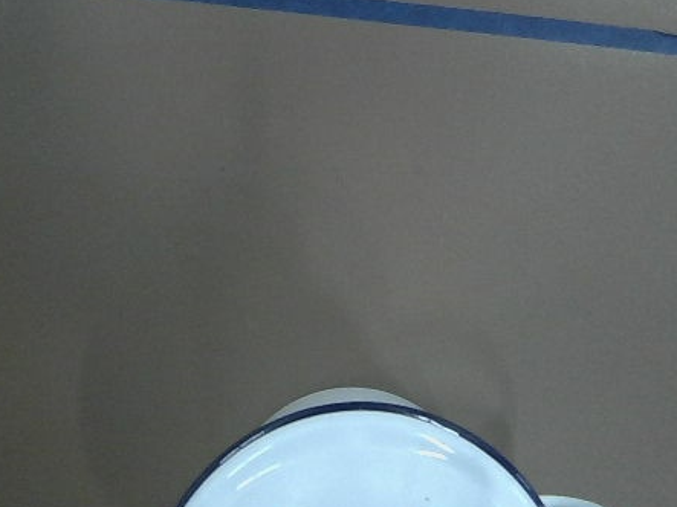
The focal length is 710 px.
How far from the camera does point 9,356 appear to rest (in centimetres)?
28.8

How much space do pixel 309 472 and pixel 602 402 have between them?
0.156m

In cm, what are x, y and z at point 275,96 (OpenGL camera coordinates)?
(-2.6, 6.6, -29.7)

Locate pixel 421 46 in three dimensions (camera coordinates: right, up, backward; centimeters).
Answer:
(3.5, 8.8, -30.0)

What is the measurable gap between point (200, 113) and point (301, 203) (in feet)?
0.187

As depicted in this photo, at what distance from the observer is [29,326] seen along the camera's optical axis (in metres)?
0.289

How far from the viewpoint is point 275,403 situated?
28.8 cm

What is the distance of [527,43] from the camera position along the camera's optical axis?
0.300 meters

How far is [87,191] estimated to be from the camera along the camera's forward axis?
294 mm

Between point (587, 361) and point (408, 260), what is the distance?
0.275 feet

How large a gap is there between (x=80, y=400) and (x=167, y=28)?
0.158m

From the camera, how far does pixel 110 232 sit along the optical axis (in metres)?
0.292

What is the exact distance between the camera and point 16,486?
11.21 inches

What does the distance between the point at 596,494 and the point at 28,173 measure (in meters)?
0.266

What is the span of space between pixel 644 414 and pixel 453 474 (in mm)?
142

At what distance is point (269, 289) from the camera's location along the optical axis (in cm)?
29.1

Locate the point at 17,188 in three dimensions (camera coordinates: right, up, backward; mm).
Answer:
(-132, 27, -293)

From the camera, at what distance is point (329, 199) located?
294mm
